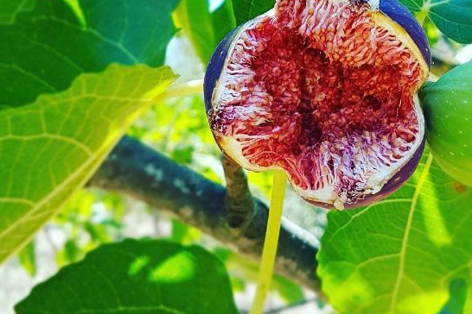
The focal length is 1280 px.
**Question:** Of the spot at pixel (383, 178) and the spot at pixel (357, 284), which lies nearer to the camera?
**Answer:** The spot at pixel (383, 178) is nearer the lens.

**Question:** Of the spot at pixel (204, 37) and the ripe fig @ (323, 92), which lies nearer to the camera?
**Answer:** The ripe fig @ (323, 92) is nearer the lens.

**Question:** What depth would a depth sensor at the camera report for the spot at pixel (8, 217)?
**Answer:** Roughly 12.4 in.

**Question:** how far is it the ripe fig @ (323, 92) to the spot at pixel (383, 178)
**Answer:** I'd say 1.4 in.

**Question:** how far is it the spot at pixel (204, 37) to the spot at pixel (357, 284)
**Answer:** Somewhere around 3.4 in.

